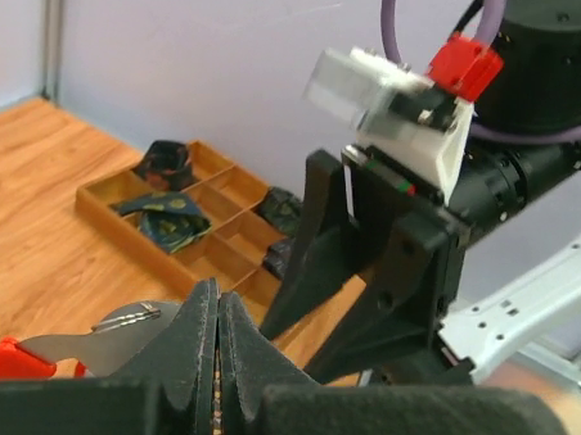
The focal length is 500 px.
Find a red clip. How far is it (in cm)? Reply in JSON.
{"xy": [464, 66], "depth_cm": 18.6}
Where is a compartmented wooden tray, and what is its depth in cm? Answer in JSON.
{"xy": [228, 190], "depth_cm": 83.8}
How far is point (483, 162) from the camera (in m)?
0.256
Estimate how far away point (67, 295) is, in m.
0.604
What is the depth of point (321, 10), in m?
0.688
